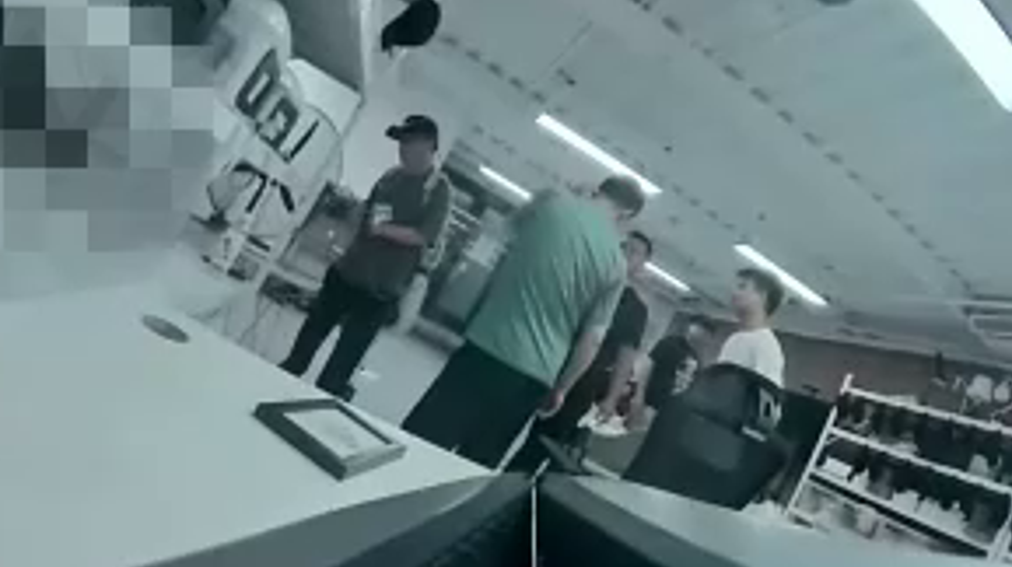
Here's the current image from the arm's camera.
Input: Hey, how wide's the green shirt at (x=555, y=285)?
a: 0.28 m b: 0.99 m c: 0.65 m d: 0.43 m
Output: d
Input: The green shirt at (x=555, y=285) length?
a: 0.31 m b: 0.15 m c: 0.07 m d: 0.64 m
Output: d
Input: I want to know how far the green shirt at (x=555, y=285) is from the camera.
a: 1.78 m b: 1.20 m
Output: a
